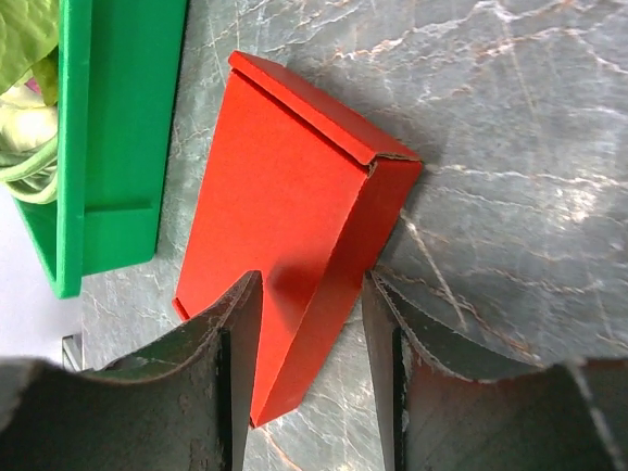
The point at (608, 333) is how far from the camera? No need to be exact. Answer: 10 centimeters
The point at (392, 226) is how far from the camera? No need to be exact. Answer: 14 centimeters
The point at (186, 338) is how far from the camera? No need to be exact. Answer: 9 centimeters
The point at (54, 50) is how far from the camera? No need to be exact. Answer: 20 centimeters
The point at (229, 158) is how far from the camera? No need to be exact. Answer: 17 centimeters
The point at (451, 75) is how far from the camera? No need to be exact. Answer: 12 centimeters
